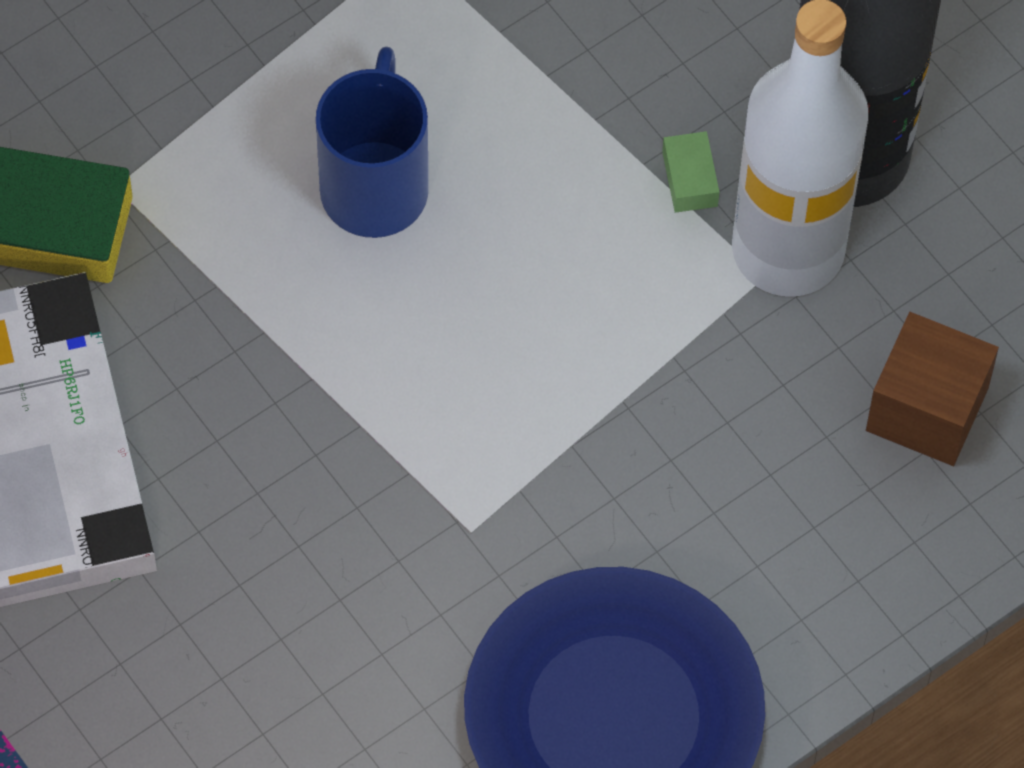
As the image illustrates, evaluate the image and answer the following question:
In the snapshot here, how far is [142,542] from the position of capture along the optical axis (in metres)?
2.93

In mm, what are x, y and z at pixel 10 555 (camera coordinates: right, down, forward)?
(-320, 110, 2925)

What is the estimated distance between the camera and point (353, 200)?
9.882ft

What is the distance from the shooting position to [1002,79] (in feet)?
10.22

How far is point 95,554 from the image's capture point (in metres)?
2.93

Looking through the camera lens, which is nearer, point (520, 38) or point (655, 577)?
point (655, 577)

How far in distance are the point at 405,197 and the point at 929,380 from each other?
36.7cm

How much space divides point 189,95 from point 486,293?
0.25 m

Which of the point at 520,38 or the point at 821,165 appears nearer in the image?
the point at 821,165

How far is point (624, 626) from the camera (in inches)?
115.53

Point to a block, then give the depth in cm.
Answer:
(931, 388), 294.7 cm

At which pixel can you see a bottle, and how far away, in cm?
(800, 162), 287.2 cm

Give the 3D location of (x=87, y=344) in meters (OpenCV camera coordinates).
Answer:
(-0.277, -0.026, 2.990)

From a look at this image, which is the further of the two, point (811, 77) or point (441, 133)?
point (441, 133)

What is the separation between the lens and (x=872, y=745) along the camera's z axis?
357.2 centimetres

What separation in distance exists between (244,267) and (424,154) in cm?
14.8

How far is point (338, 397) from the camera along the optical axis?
3.01 meters

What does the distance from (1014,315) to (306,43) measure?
0.52 metres

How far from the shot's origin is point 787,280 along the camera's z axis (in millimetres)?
3020
